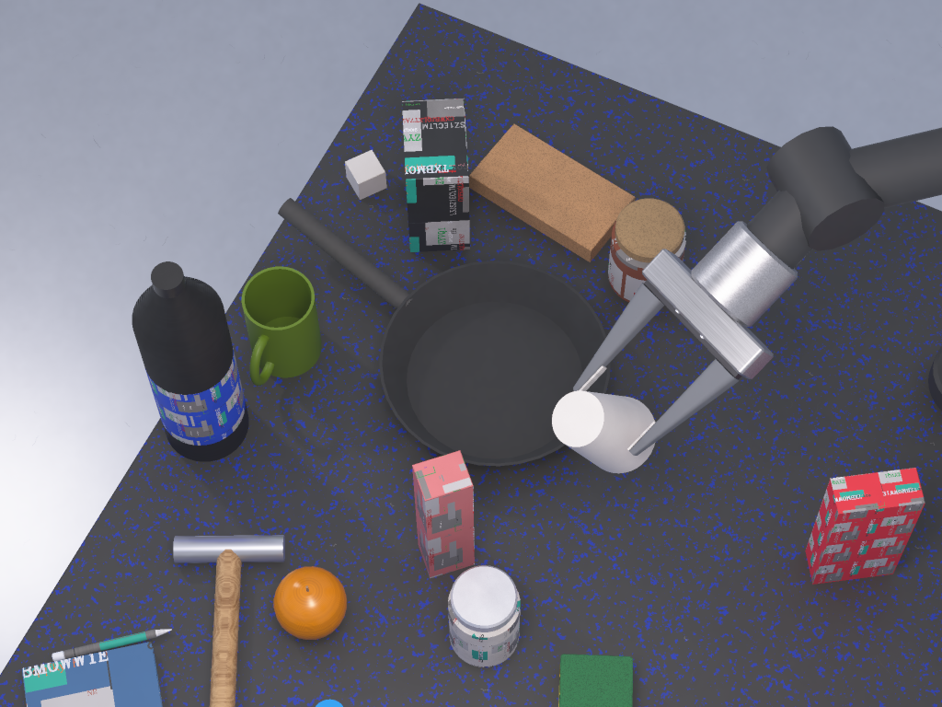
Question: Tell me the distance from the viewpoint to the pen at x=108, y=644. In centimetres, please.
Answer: 210 cm.

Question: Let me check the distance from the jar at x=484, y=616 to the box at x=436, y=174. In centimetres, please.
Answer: 47 cm.

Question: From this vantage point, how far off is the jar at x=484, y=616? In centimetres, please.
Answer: 200 cm.

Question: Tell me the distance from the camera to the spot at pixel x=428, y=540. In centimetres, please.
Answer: 205 cm.

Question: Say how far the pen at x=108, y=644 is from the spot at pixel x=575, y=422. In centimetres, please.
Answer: 55 cm.

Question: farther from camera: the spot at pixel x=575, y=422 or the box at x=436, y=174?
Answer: The box at x=436, y=174.

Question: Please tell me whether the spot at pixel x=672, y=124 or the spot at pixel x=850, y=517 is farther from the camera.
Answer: The spot at pixel x=672, y=124.

